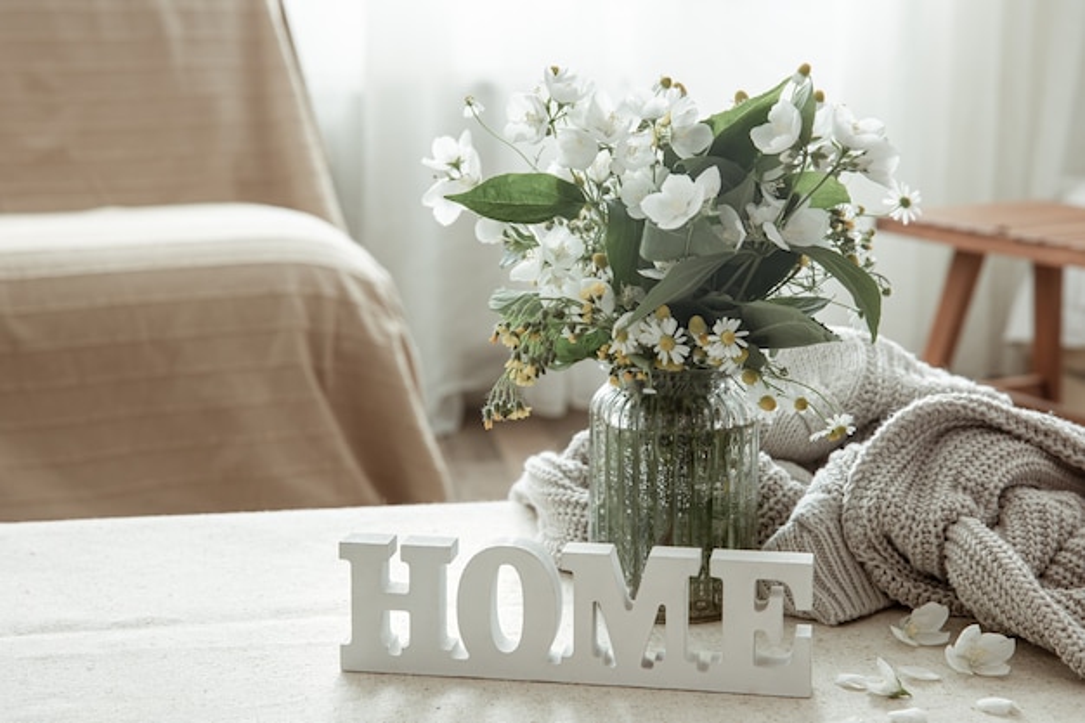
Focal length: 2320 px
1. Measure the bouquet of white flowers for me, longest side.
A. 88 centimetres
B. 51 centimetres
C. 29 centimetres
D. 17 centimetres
C. 29 centimetres
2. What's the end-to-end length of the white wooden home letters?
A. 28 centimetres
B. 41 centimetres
A. 28 centimetres
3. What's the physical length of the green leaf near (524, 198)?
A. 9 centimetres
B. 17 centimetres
A. 9 centimetres
